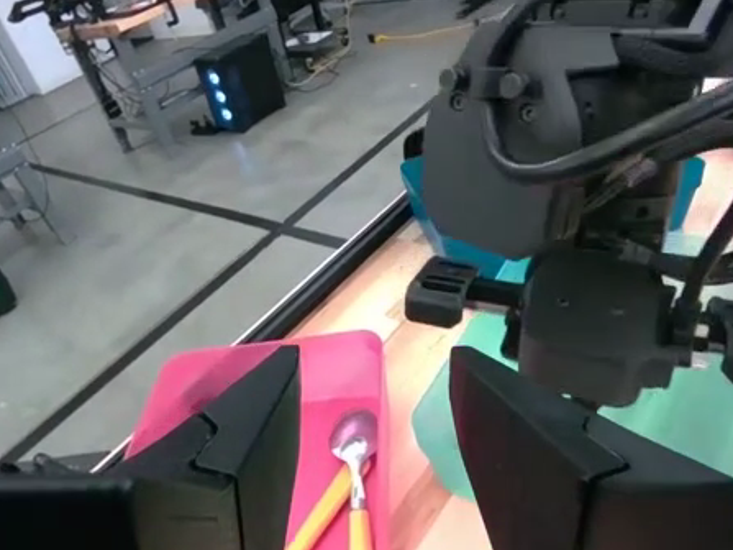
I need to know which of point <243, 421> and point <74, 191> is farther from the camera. point <74, 191>
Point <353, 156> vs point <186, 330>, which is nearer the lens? point <186, 330>
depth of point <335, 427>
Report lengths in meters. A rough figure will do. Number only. 0.4
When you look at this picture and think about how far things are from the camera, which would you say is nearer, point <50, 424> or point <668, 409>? point <668, 409>
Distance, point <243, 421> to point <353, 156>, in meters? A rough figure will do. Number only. 2.7
